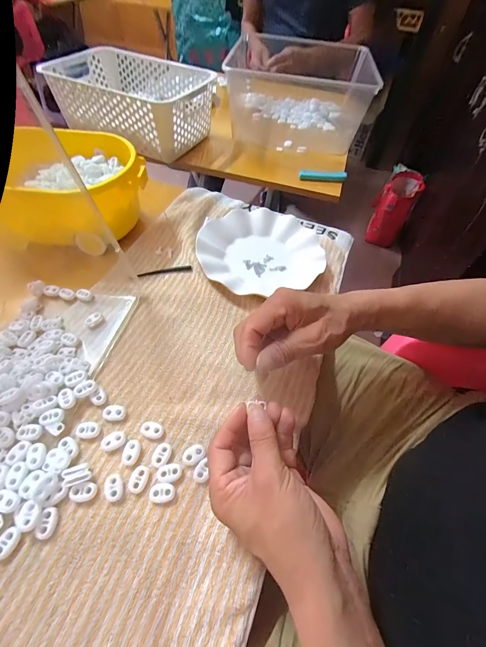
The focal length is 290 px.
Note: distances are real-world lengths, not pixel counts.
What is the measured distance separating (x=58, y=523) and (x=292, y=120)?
0.914m

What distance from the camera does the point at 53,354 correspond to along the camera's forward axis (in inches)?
12.92

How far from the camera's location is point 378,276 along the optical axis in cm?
131.0

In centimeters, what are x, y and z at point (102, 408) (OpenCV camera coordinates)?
(-14.7, 8.9, 30.7)

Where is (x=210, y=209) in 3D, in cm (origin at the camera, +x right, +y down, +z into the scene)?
(-5.6, -19.7, 50.6)

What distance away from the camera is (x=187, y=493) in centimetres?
26.8

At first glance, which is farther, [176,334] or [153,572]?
[176,334]

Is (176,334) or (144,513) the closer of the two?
(144,513)

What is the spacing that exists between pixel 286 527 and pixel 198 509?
104 millimetres

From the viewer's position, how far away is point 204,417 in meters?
0.306

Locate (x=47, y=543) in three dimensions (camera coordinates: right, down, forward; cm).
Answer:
(-16.2, 18.2, 24.3)

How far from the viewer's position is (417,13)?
4.219 ft

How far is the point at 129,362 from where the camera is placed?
1.112 feet

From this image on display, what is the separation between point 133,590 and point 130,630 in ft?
0.072

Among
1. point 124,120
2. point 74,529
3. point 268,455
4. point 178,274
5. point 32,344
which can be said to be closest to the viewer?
point 268,455

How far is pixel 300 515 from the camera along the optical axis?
7.61 inches

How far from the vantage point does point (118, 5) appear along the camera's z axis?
1.665 m

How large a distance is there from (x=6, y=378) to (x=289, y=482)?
299 mm

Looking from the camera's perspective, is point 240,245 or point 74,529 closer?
point 74,529

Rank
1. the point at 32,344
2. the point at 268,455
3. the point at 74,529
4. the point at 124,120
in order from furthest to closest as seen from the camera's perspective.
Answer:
1. the point at 124,120
2. the point at 32,344
3. the point at 74,529
4. the point at 268,455

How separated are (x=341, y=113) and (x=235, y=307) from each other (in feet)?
2.352

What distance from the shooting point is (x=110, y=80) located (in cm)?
68.0

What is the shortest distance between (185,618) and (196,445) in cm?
12.2
